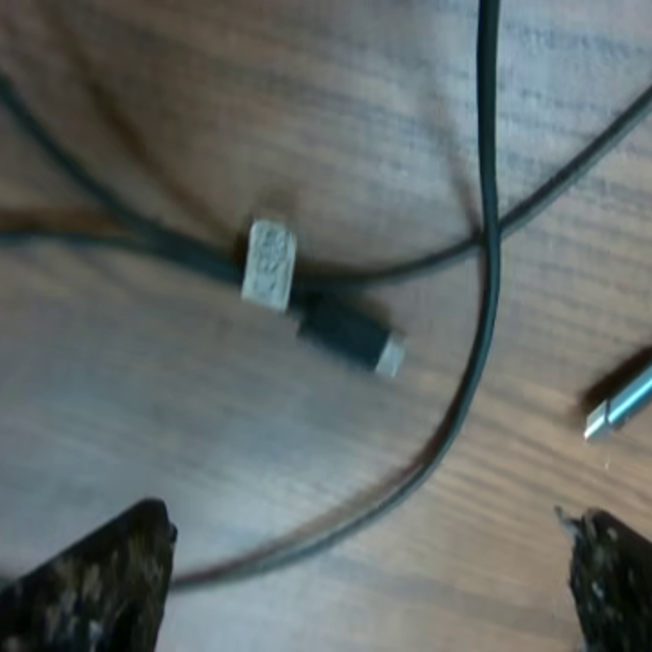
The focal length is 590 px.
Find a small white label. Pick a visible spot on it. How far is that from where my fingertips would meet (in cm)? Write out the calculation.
Where the fingertips would meet: pixel (374, 535), depth ≈ 9.5 cm
Small white label: pixel (272, 254), depth ≈ 13.2 cm
Ahead = object depth - fingertip depth = 13.2 - 9.5 = 3.7 cm
Right of the fingertips ≈ -2.3 cm
Down from the fingertips ≈ -5.0 cm
Straight-line distance = √(ahead² + right² + down²) = √(3.7² + (-2.3)² + (-5.0)²) = 6.6 cm
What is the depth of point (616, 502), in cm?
18.2
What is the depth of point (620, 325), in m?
0.158
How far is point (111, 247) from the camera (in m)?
0.135
